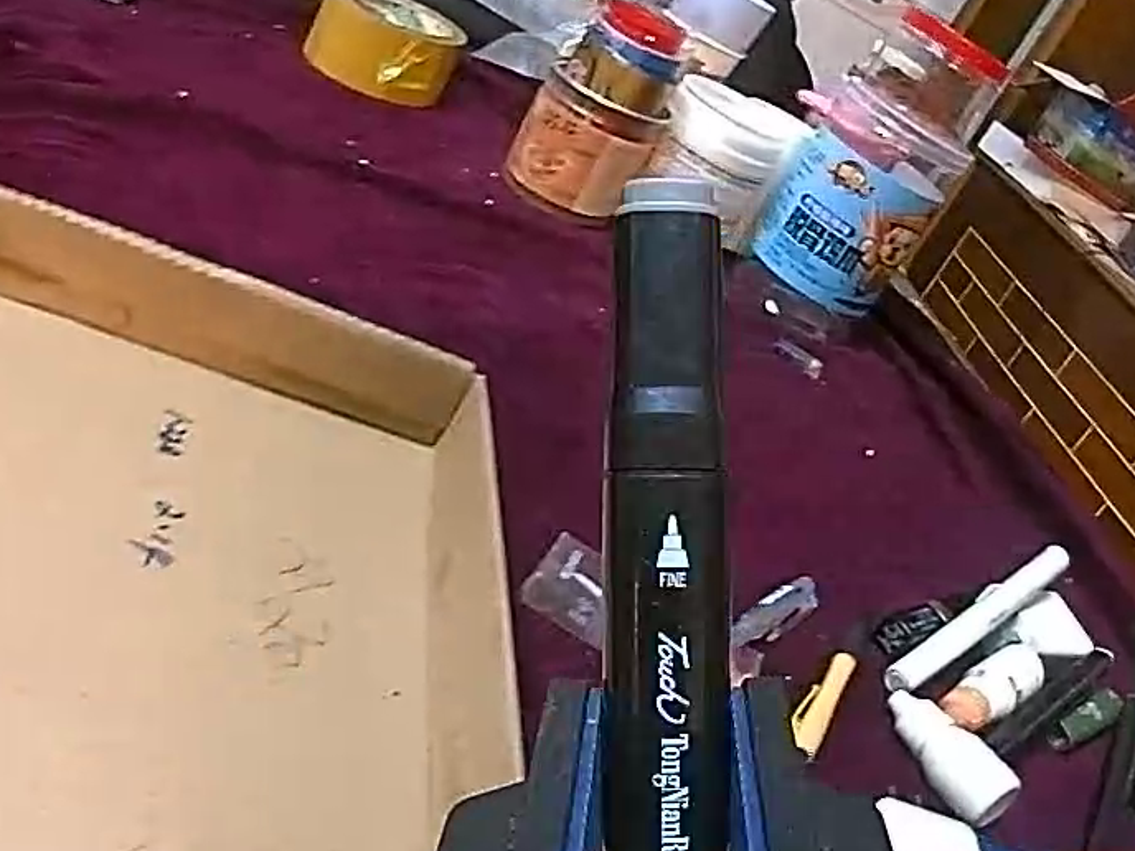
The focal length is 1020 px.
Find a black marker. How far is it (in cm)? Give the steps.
Location: (662, 454)
Edge pixels: (606, 728), (728, 728)
Span in the image = 728 - 606 = 122 px
True span ~ 1.3 cm
Distance = focal length * true span / span in the image = 1020 * 1.3 / 122 = 10.9 cm
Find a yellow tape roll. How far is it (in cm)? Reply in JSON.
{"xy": [378, 45], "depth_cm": 60.3}
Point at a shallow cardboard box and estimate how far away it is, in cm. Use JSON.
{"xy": [84, 619], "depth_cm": 23.0}
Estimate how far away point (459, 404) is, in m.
0.345
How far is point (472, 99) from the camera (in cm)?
70.4
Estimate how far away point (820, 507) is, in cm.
49.2
